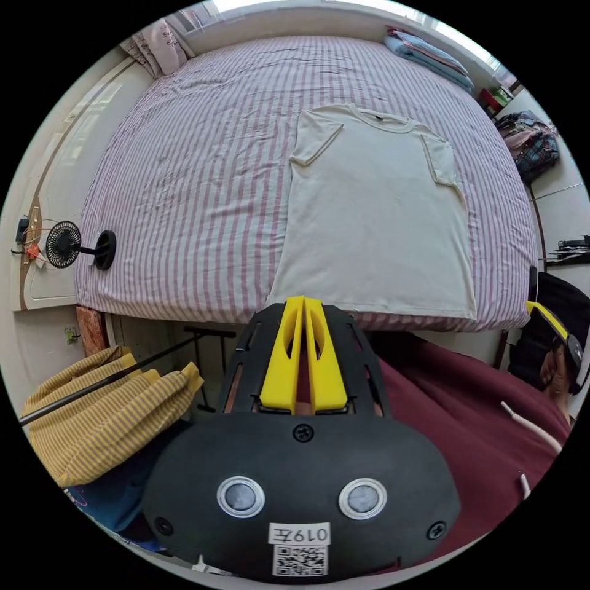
> Next: depth of point x=178, y=332 minus depth of point x=439, y=212. Answer in m. Leave out the unit.
0.876
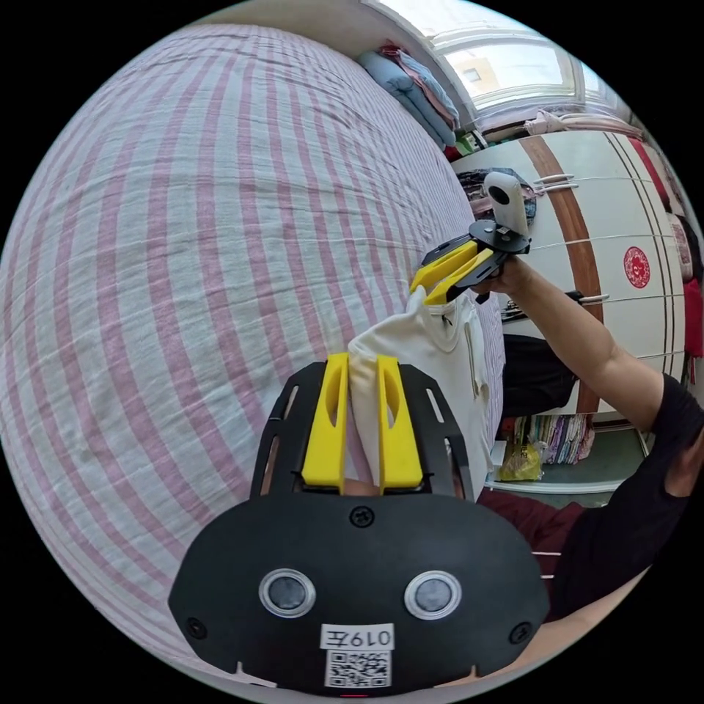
> Next: depth of point x=511, y=444 minus depth of point x=402, y=262. Answer in m. Leave out the unit.
1.792
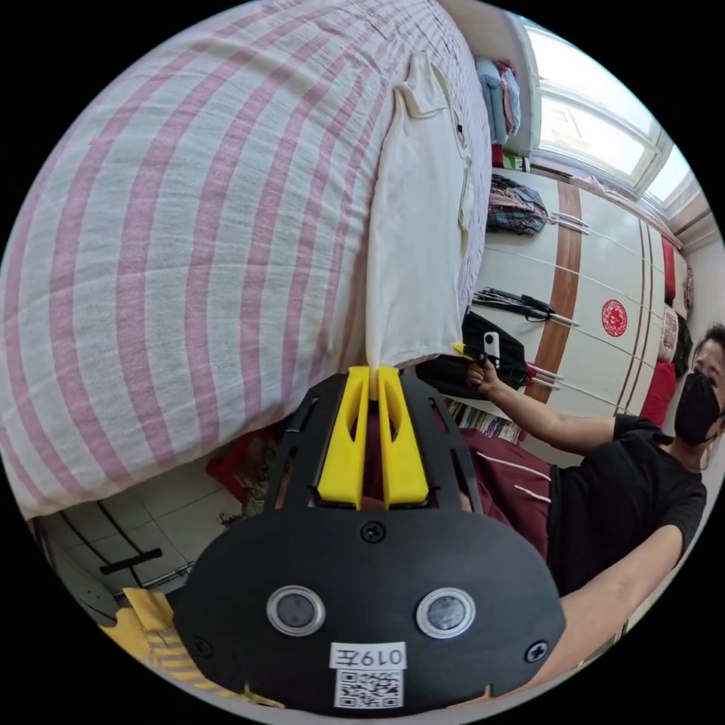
> Next: depth of point x=291, y=276 minus depth of point x=220, y=325. Answer in m. Leave out the unit.
0.039
